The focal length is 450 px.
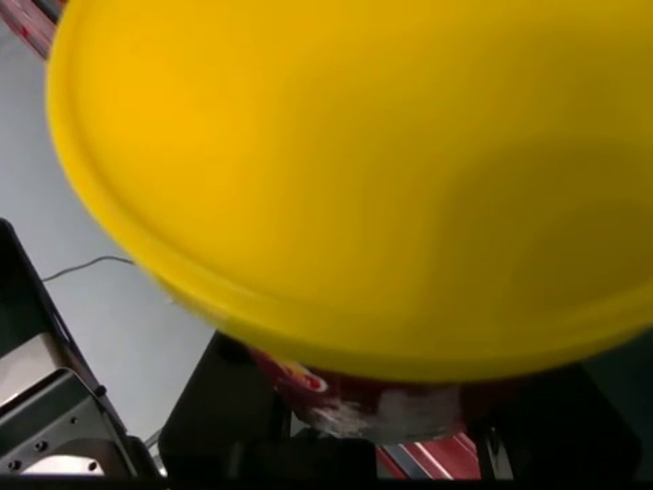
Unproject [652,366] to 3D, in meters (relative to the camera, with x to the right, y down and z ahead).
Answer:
(0.161, 0.060, 0.216)

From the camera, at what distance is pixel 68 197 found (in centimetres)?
159.5

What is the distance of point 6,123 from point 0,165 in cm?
22.7

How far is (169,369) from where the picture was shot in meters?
1.29

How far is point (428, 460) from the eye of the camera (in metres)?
0.24

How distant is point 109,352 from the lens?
132.5 cm

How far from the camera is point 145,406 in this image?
1.25 metres

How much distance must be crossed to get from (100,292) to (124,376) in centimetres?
29.2

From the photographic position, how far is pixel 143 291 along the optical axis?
4.614 ft

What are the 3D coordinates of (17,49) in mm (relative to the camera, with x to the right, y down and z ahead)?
(-1405, -887, 2041)

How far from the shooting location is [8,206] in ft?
5.33

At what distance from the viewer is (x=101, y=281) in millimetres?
1437

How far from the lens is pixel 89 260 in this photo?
4.813 feet

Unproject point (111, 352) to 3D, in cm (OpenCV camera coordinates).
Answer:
(-63.6, 31.9, 132.4)
